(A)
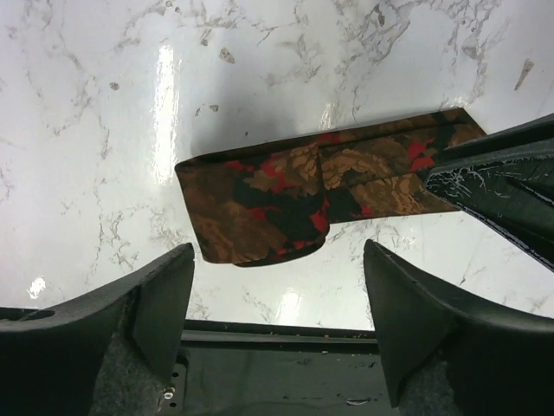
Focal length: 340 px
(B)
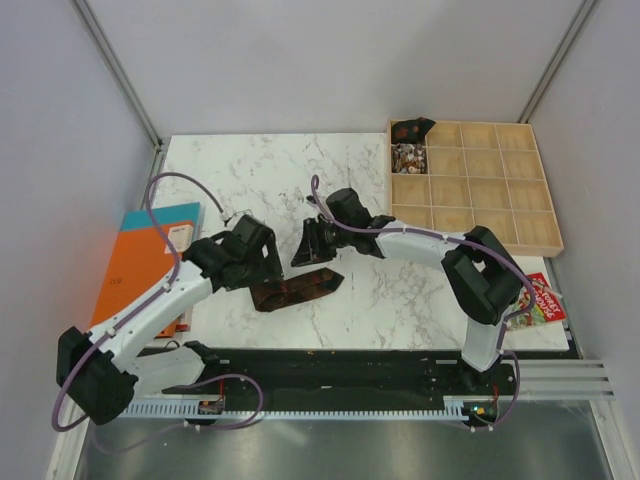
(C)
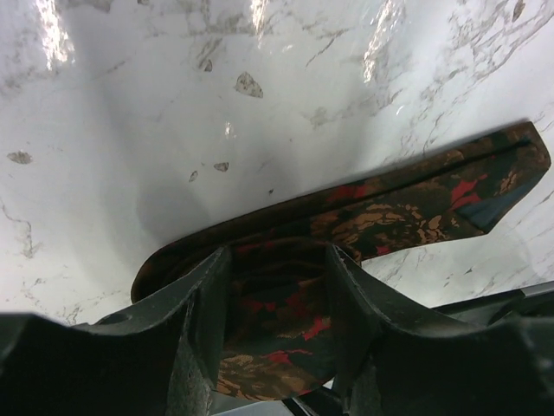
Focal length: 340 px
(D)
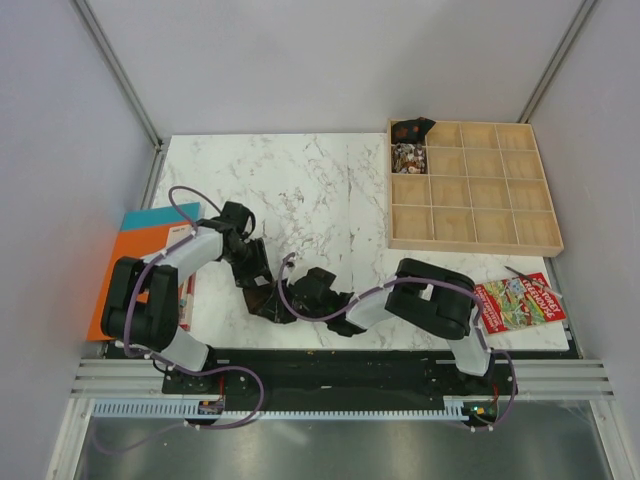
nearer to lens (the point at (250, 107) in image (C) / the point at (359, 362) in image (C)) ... The point at (359, 362) in image (C).
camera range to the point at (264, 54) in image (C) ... 4 in.
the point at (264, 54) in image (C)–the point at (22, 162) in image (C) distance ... 3 in.
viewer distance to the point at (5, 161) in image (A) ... 9 in.
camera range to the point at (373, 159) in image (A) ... 10 in.
